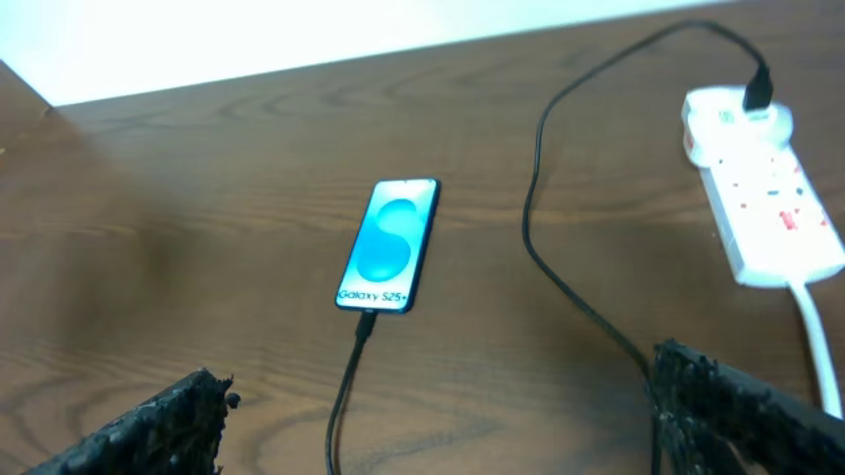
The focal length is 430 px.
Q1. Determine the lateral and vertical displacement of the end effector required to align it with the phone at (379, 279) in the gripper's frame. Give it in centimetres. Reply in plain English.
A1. To line the gripper up with the phone at (379, 279) in its own frame, it should move 3.8 centimeters left and 13.3 centimeters down.

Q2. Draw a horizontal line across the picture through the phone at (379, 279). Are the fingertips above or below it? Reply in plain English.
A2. In the picture, the fingertips are below the phone at (379, 279).

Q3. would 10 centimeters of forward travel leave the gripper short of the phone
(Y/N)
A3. Y.

